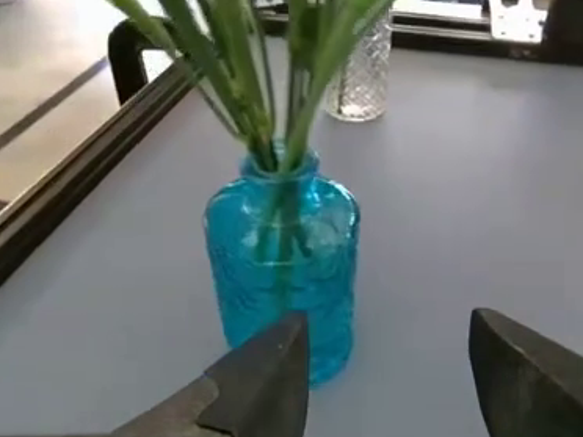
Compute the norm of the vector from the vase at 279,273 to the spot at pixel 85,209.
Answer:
approximately 21.0 cm
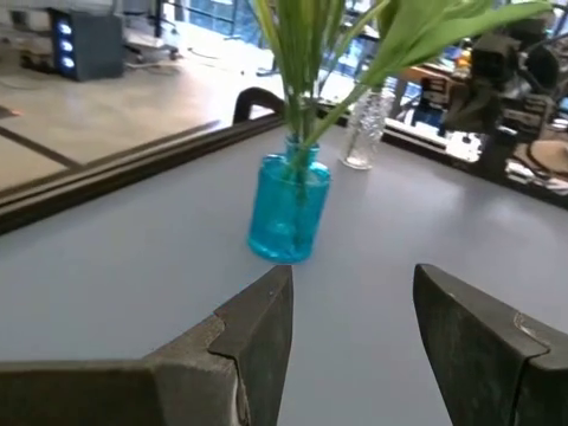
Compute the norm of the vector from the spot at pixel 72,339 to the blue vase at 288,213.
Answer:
approximately 17.8 cm
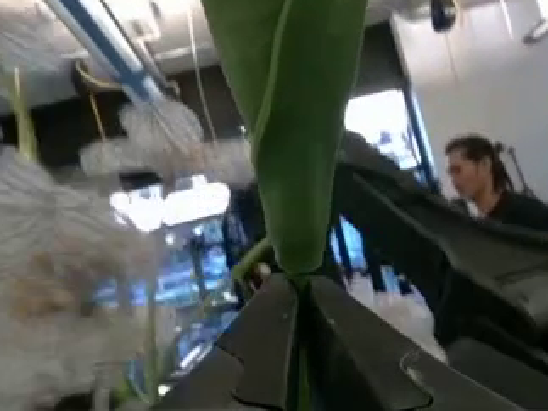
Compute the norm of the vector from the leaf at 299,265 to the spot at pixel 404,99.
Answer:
approximately 504.2 cm
